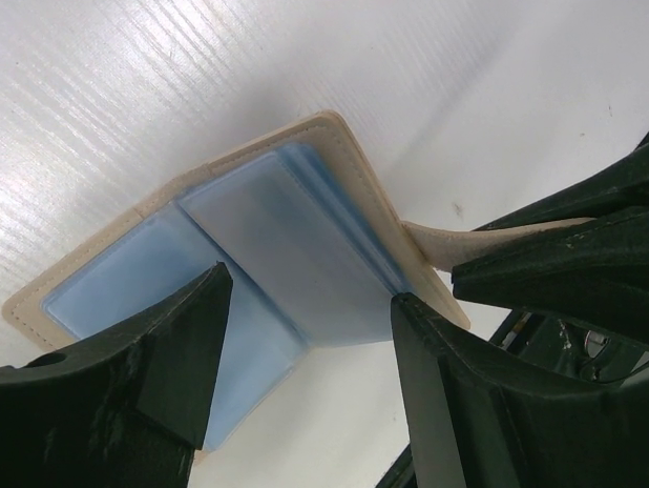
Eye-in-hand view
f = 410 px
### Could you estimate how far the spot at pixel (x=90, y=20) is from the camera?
14.2 cm

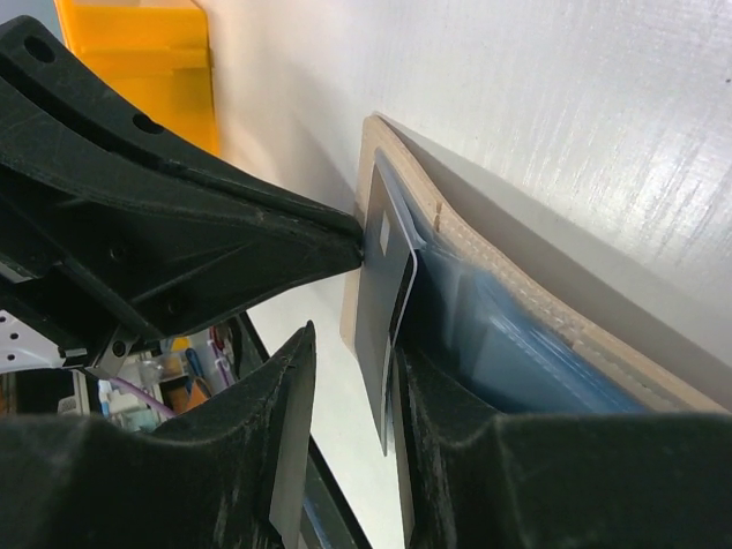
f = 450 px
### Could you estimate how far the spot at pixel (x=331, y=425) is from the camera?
25.9 cm

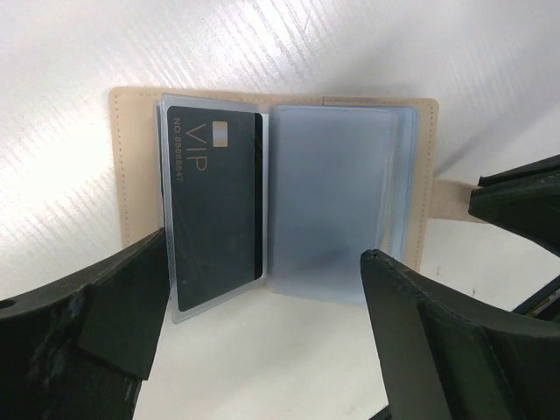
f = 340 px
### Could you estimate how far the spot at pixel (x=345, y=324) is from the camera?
21.4 cm

